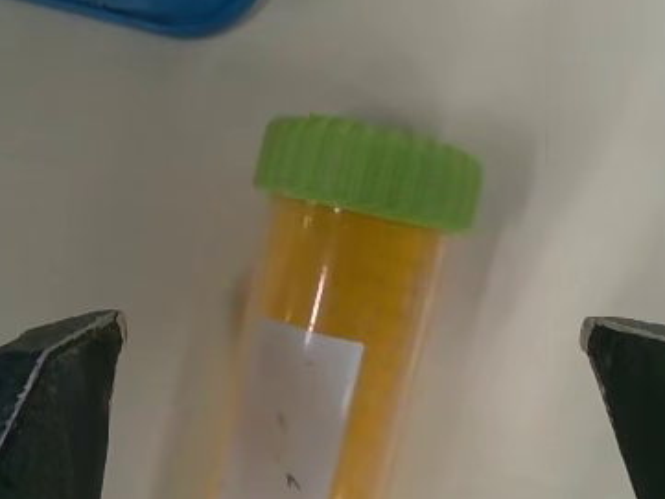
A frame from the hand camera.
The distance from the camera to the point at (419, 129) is 0.140 metres.
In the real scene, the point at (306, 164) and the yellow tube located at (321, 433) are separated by 0.044 metres, point to point.
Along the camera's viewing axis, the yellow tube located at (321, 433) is 0.119 metres out.
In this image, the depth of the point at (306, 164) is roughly 0.116 metres.
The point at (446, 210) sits 0.118 metres from the camera.
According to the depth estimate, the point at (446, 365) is 0.136 metres from the camera.
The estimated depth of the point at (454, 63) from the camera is 0.140 metres.
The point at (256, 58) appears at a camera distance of 0.143 metres.
